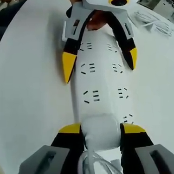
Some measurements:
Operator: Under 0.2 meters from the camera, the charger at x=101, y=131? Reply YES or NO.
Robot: YES
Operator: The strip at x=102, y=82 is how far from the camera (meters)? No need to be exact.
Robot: 0.15 meters
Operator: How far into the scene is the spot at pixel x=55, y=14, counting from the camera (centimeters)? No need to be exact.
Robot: 22 centimeters
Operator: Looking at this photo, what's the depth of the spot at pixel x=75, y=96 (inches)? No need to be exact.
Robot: 7 inches
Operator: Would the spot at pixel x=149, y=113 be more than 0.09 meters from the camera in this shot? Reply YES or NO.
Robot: YES
